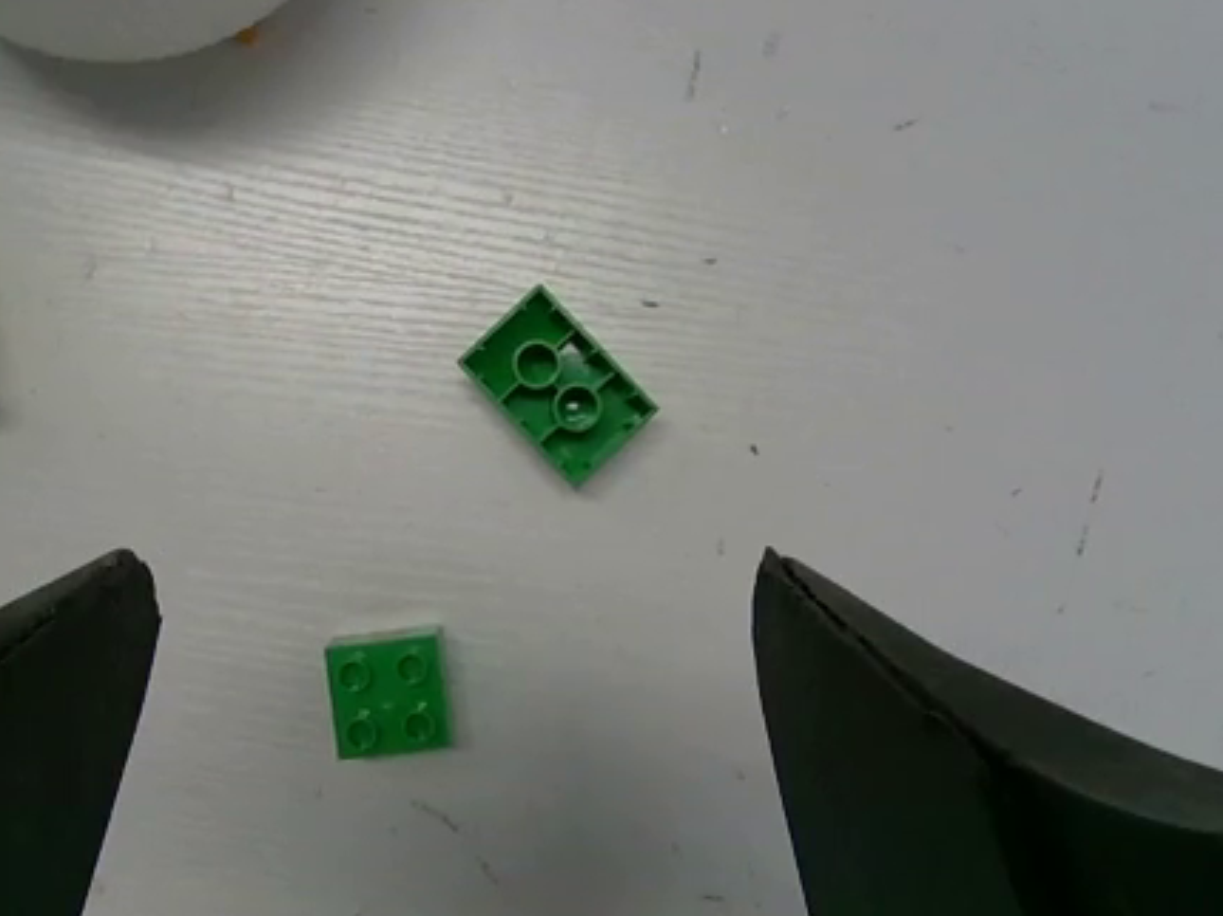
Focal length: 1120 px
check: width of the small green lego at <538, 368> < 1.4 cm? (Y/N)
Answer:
N
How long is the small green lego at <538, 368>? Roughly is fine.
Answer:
0.05 m
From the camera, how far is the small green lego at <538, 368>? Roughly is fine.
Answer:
0.31 m
